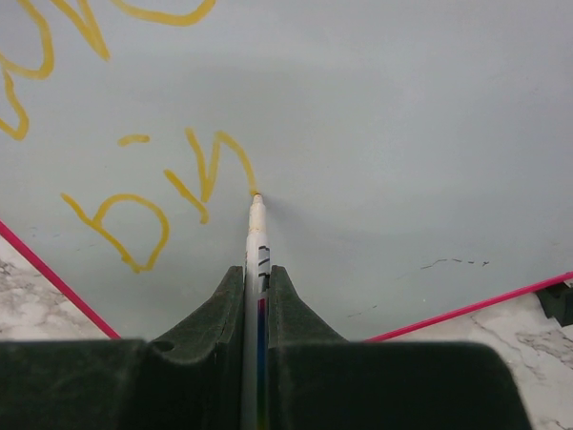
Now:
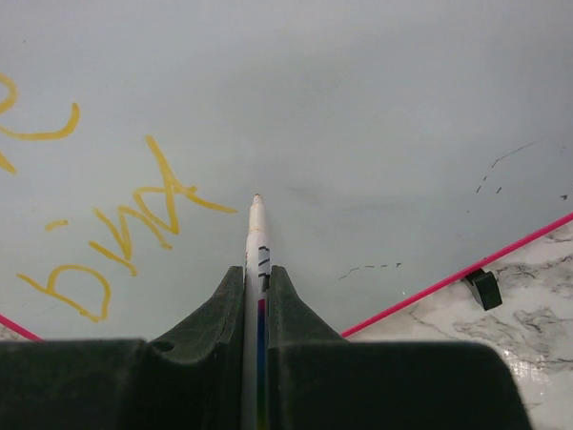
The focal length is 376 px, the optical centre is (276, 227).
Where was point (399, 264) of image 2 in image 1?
[485, 263]
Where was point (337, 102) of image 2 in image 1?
[508, 58]
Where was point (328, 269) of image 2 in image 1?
[418, 254]
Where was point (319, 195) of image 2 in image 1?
[444, 166]
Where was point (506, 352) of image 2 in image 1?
[569, 369]
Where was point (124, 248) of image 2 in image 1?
[204, 186]
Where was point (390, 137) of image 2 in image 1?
[542, 113]
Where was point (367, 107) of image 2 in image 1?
[535, 71]
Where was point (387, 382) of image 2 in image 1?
on the gripper
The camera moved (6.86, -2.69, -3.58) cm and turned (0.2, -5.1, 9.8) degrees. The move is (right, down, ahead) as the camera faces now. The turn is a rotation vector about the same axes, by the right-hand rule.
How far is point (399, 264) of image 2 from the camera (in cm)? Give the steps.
Same point in image 1: (485, 263)
Lens distortion: small
Corrected for the turn = (485, 263) rotated by (-0.2, 5.1, -9.8) degrees = (535, 225)
Parallax in x = 535 - 399 = 136 px
Pixels from centre = 535 - 276 = 259 px
Depth = (focal length * move right - pixels from centre * move ahead) / parallax = (376 * 6.86 - 259 * (-3.58)) / 136 = (2579.36 - (-927.22)) / 136 = 3506.58 / 136 = 25.8 cm
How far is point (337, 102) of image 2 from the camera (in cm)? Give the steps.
Same point in image 1: (508, 58)
Lens distortion: small
Corrected for the turn = (508, 58) rotated by (-0.2, 5.1, -9.8) degrees = (521, 8)
Parallax in x = 521 - 337 = 184 px
Pixels from centre = 521 - 276 = 245 px
Depth = (focal length * move right - pixels from centre * move ahead) / parallax = (376 * 6.86 - 245 * (-3.58)) / 184 = (2579.36 - (-877.1)) / 184 = 3456.46 / 184 = 18.8 cm
